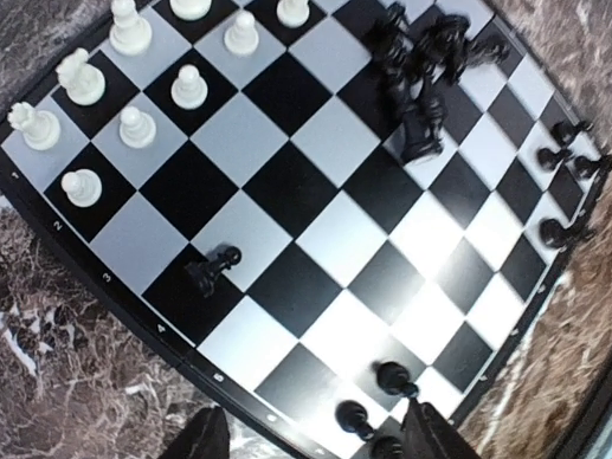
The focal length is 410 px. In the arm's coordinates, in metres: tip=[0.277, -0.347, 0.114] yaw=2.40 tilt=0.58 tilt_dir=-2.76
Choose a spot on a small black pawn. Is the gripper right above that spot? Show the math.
Small black pawn: at (205, 273)
Going straight down, the gripper lands at: (264, 352)
Gap right in the image ≈ -0.025 m
Gap up in the image ≈ 0.036 m
Image right, in the arm's axes = (cos(yaw), sin(yaw)) = (cos(2.40), sin(2.40)) = (-0.737, 0.675)
Image up, in the arm's axes = (-sin(yaw), cos(yaw)) = (-0.675, -0.737)
Move = gap right · image right + gap up · image up = -0.025 · (-0.737, 0.675) + 0.036 · (-0.675, -0.737) = (-0.006, -0.043) m
New position = tip + move = (0.277, -0.347) + (-0.006, -0.043) = (0.271, -0.390) m
Length of the move = √((-0.006)² + (-0.043)²) = 0.043 m
Lined up (within 0.02 m)? 0.043 ≥ 0.02, so no
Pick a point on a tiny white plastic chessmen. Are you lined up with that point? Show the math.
Tiny white plastic chessmen: at (84, 84)
Going straight down, the gripper lands at: (264, 352)
Gap right in the image ≈ -0.079 m
Gap up in the image ≈ 0.112 m
Image right, in the arm's axes = (cos(yaw), sin(yaw)) = (cos(2.40), sin(2.40)) = (-0.737, 0.675)
Image up, in the arm's axes = (-sin(yaw), cos(yaw)) = (-0.675, -0.737)
Move = gap right · image right + gap up · image up = -0.079 · (-0.737, 0.675) + 0.112 · (-0.675, -0.737) = (-0.017, -0.136) m
New position = tip + move = (0.277, -0.347) + (-0.017, -0.136) = (0.260, -0.483) m
Length of the move = √((-0.017)² + (-0.136)²) = 0.137 m
Lined up (within 0.02 m)? 0.137 ≥ 0.02, so no
